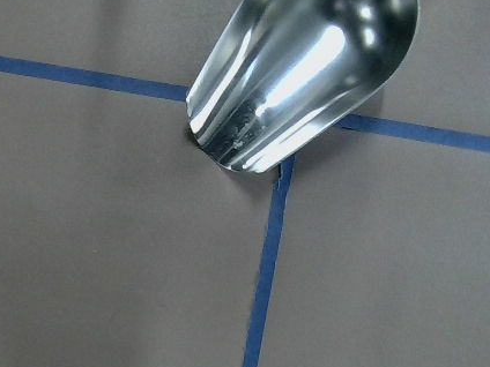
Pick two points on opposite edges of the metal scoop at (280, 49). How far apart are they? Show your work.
Physical size ≈ 9.5 cm
Endpoints: (230, 18), (365, 101)
Apparent size = √((365 − 230)² + (101 − 18)²) = 158 px
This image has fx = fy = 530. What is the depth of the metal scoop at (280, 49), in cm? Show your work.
Distance from the camera = focal length × physical size ÷ apparent size = 530 × 9.5 ÷ 158 = 31.9 cm
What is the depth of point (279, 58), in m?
0.327
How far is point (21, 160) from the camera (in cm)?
35.4
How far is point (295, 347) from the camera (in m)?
0.351
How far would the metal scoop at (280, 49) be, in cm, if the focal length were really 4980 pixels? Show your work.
Distance from the camera = focal length × physical size ÷ apparent size = 4980 × 9.5 ÷ 158 = 299.4 cm
